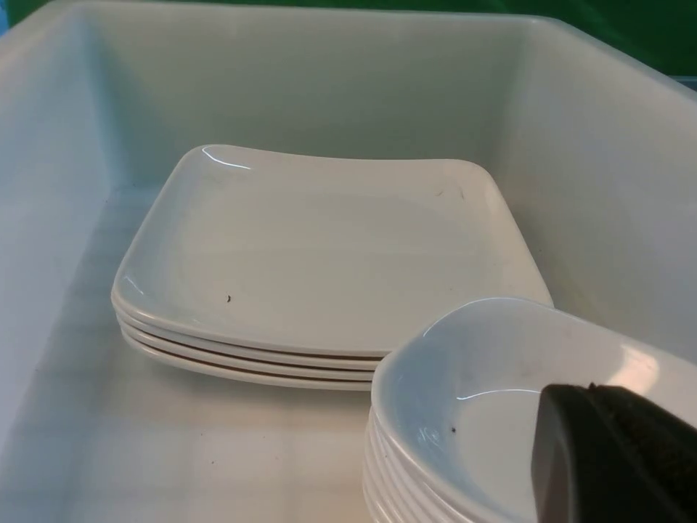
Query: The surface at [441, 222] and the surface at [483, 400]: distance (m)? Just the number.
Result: 0.191
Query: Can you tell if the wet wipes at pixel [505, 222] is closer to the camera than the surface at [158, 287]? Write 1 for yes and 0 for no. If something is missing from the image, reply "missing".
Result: missing
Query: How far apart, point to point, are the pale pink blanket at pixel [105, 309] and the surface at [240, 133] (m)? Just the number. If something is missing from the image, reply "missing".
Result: missing
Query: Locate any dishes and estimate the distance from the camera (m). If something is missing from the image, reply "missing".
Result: [479, 391], 0.267 m
